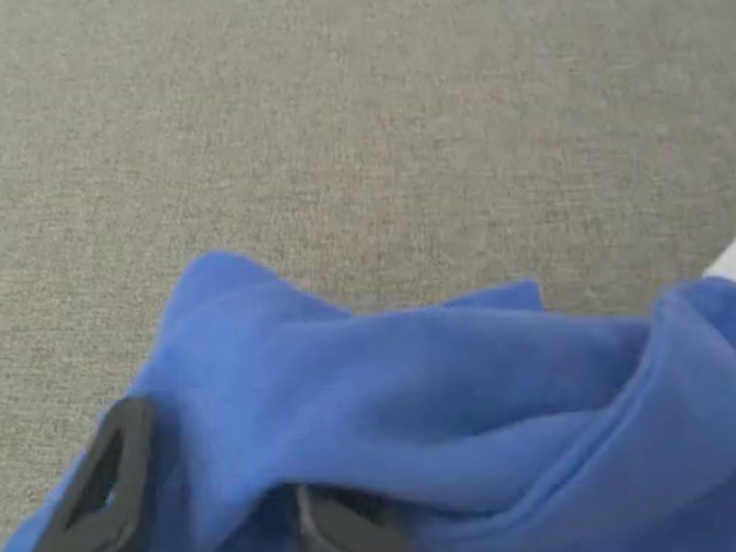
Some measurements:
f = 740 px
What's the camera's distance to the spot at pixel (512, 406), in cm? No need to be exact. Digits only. 11
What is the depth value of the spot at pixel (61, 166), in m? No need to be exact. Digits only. 0.26
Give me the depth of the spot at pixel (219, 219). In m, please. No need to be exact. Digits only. 0.24
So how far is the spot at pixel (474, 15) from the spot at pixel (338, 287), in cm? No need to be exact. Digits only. 14
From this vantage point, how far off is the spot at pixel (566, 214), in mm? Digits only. 232
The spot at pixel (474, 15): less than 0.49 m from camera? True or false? true
